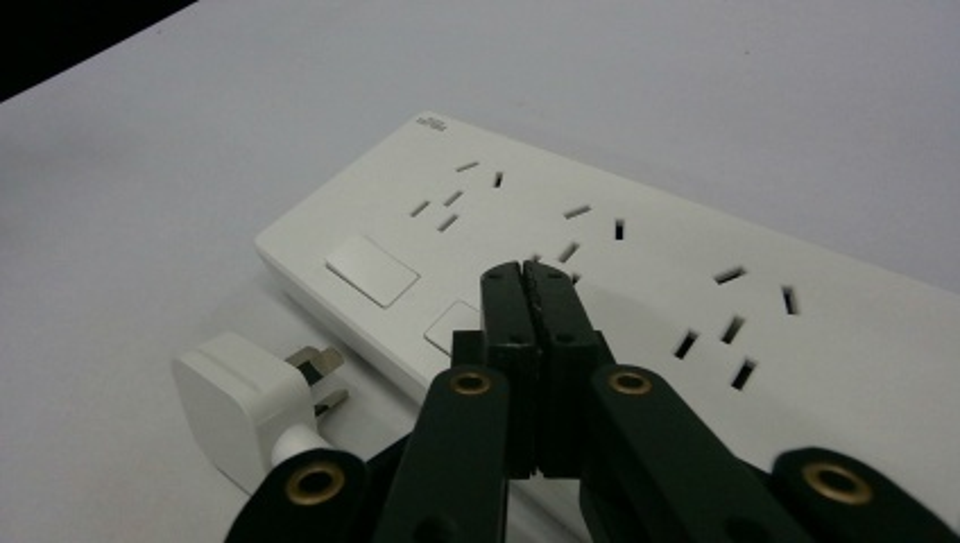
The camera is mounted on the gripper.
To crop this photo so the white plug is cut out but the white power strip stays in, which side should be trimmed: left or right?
Left.
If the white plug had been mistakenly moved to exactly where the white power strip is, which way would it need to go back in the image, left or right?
Left.
